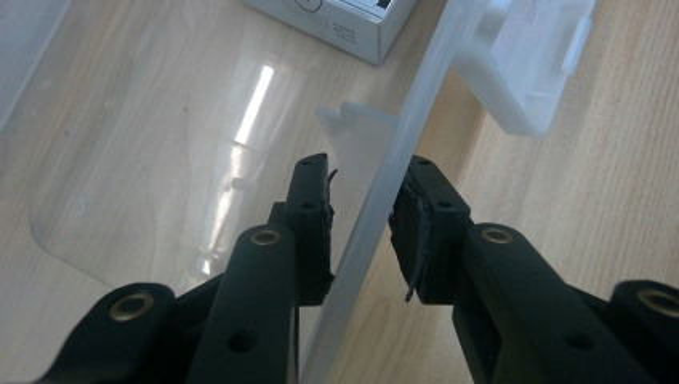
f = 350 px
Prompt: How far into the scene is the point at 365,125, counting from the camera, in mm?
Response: 169 millimeters

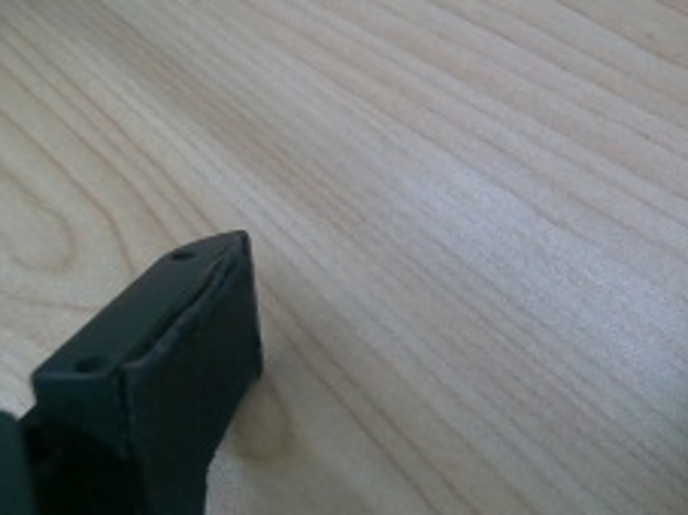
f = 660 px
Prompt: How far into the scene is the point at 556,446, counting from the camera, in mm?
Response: 94 millimeters

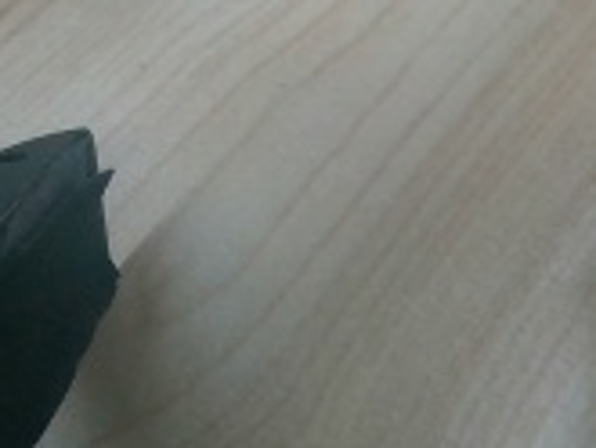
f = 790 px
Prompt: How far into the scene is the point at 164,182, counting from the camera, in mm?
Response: 111 millimeters

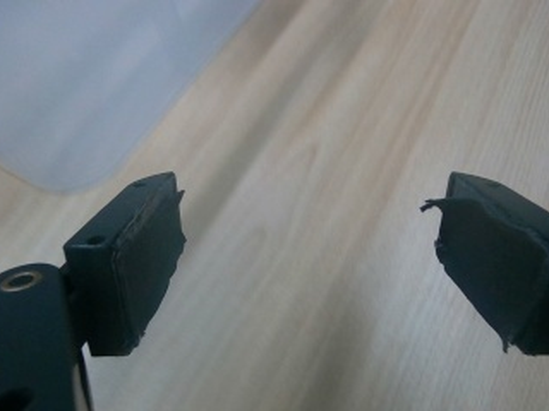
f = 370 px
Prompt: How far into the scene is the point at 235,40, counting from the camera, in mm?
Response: 214 millimeters

